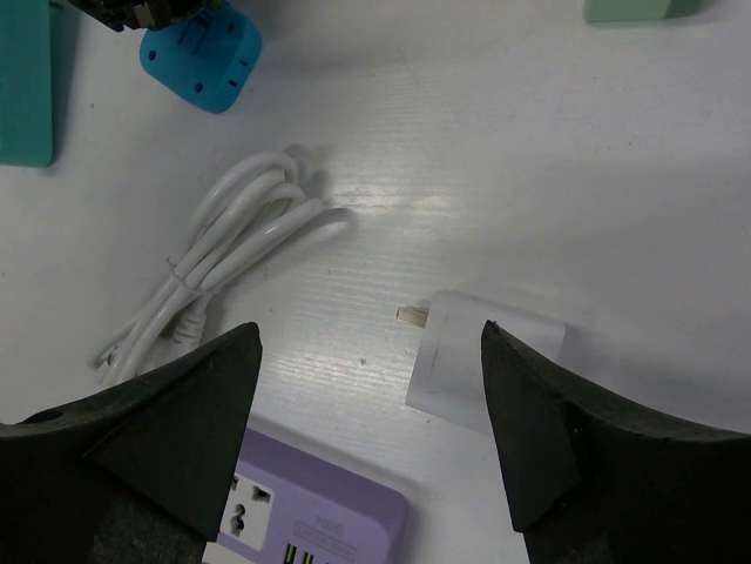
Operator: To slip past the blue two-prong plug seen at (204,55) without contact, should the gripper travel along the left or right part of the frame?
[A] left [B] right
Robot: B
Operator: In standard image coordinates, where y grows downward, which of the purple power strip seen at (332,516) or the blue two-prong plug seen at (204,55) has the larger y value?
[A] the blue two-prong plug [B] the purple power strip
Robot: B
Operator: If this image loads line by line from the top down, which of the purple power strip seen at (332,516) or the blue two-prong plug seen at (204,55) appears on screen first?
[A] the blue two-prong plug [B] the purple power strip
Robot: A
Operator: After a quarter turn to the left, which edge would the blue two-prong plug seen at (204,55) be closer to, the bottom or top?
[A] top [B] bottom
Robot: B
